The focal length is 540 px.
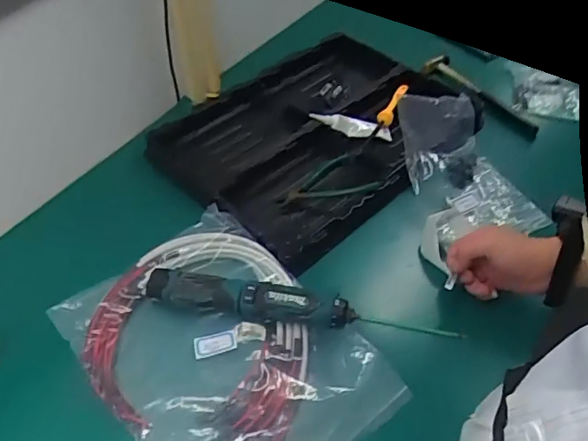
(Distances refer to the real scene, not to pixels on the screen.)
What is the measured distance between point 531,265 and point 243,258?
36.4 cm

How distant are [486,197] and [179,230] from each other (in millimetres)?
475

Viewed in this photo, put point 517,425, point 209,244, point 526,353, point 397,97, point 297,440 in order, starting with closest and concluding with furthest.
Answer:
point 517,425, point 297,440, point 526,353, point 209,244, point 397,97

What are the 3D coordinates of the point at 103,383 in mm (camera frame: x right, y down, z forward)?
(-225, 192, 642)

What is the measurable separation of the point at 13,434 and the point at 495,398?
2.353ft

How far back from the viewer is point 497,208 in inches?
32.52

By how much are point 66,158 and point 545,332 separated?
3.511 ft

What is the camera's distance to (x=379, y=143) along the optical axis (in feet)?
2.94

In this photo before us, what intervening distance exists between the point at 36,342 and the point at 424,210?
24.14 inches

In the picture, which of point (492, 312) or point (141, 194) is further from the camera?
point (141, 194)

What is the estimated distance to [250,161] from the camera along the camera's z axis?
0.85 metres

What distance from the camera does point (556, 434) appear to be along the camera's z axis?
1.136 ft

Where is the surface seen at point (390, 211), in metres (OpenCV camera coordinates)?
(0.145, -0.014, 0.815)

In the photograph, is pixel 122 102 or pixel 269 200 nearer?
pixel 269 200

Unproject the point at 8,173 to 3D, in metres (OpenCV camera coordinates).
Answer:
(-0.682, -0.113, 1.296)

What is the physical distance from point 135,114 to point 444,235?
67.3 cm

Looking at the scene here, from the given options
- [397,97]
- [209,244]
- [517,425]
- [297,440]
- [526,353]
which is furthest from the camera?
[397,97]

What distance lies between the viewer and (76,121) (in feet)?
3.60

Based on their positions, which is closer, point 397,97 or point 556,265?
point 556,265

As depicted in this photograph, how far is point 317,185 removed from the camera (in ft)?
2.83

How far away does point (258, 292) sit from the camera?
0.67 m

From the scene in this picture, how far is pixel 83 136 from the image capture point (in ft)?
3.84

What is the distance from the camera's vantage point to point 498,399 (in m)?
0.53
